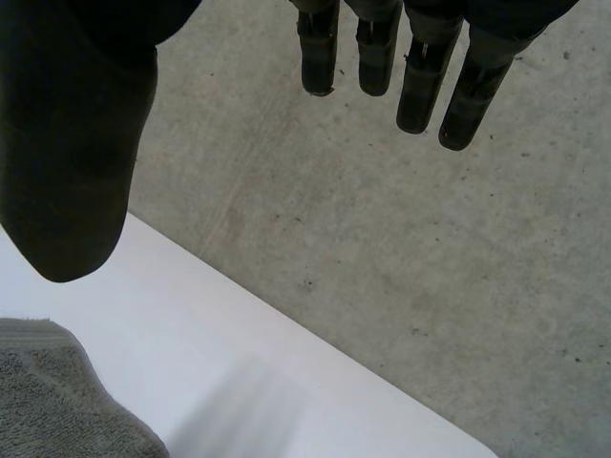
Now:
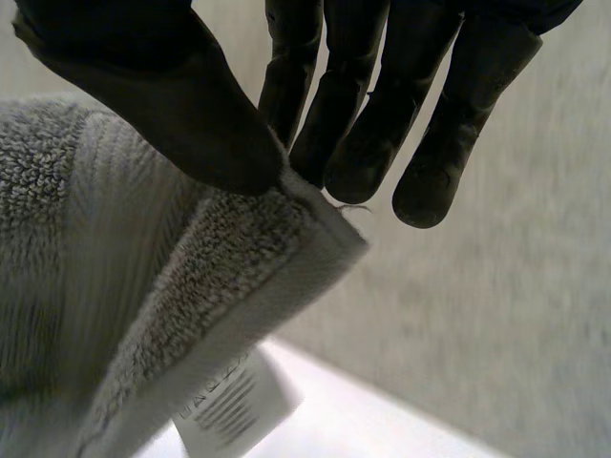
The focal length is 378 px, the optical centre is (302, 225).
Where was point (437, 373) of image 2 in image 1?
[435, 369]
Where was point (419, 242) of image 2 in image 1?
[438, 260]
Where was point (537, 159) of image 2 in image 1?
[554, 205]
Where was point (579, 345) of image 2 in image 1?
[555, 363]
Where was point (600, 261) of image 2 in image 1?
[588, 298]
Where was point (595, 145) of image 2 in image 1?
[606, 200]
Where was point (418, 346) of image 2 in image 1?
[422, 346]
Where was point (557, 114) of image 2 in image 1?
[579, 168]
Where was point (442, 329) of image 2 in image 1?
[445, 334]
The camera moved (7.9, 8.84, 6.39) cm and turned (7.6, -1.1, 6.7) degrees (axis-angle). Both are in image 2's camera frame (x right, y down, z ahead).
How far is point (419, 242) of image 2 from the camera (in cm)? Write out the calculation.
Same point in image 1: (438, 260)
Lens distortion: small
With the camera's turn undone = (438, 260) rotated by (-7.6, 1.1, -6.7) degrees = (455, 295)
Parallax in y = 295 − 242 = 53 px
Pixels from centre = 295 − 225 = 70 px
Depth = (focal length × move down − pixels from centre × move ahead) ÷ parallax = (378 × 8.84 − 70 × 6.39) ÷ 53 = (3341.52 − 447.3) ÷ 53 = 2894.22 ÷ 53 = 54.6 cm
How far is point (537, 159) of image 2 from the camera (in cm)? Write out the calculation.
Same point in image 1: (554, 205)
Lens distortion: small
With the camera's turn undone = (554, 205) rotated by (-7.6, 1.1, -6.7) degrees = (563, 225)
Parallax in y = 225 − 159 = 66 px
Pixels from centre = 225 − 225 = 0 px
Depth = (focal length × move down − pixels from centre × move ahead) ÷ parallax = (378 × 8.84 − 0 × 6.39) ÷ 66 = (3341.52 − 0) ÷ 66 = 3341.52 ÷ 66 = 50.6 cm
